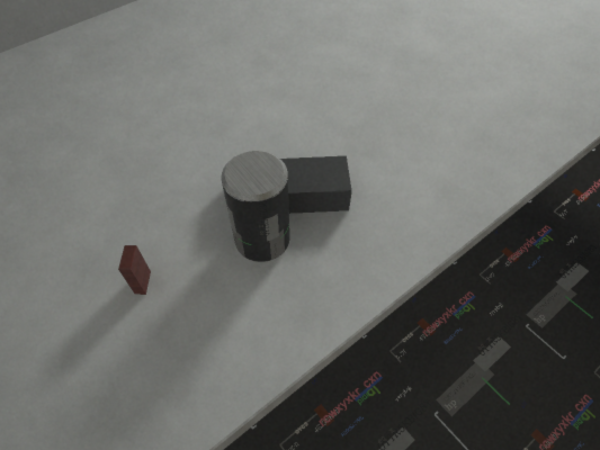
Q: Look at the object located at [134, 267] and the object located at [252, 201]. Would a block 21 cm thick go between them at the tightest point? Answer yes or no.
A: No.
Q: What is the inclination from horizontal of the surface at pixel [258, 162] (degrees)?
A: 0°.
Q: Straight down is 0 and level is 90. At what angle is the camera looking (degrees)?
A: 35°.
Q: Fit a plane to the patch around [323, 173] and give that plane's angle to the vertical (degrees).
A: 90°.
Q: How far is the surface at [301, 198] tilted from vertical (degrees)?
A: 2°.
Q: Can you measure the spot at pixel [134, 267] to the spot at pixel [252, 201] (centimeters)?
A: 15 cm.
